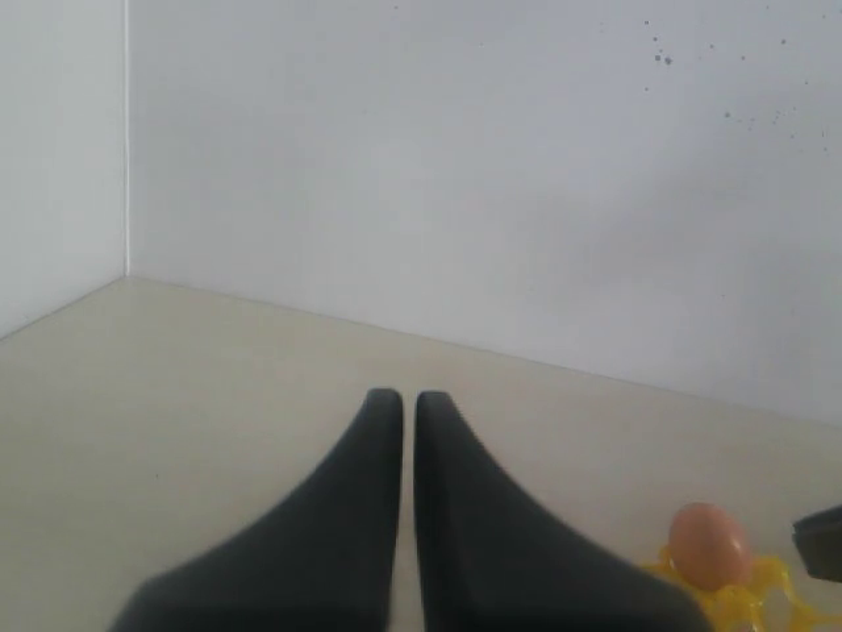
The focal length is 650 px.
sensor-to-brown egg distance - 37.1 centimeters.
the brown egg - width - 4.2 centimeters.
